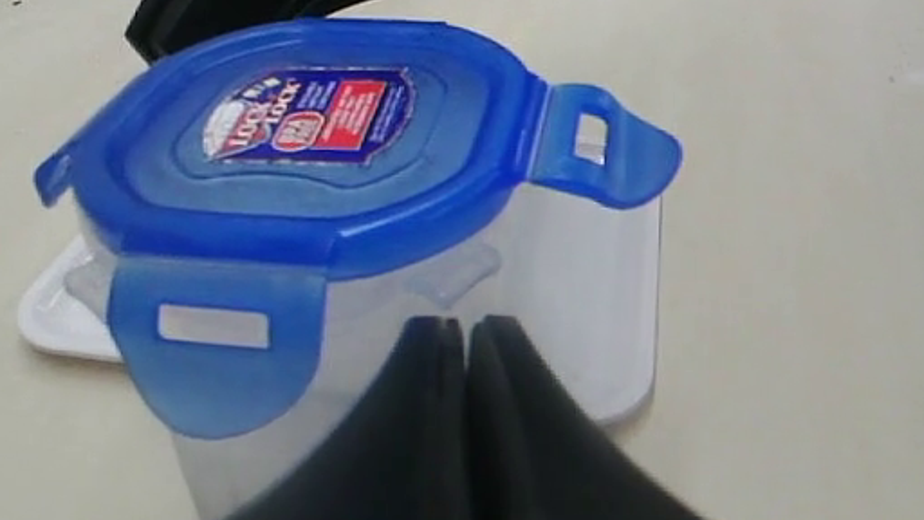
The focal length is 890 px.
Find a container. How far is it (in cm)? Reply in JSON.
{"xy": [295, 188], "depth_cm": 15.4}
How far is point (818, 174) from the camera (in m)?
0.452
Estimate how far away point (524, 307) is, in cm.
36.9
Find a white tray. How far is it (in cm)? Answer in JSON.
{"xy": [596, 338], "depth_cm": 35.2}
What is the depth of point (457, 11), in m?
0.638
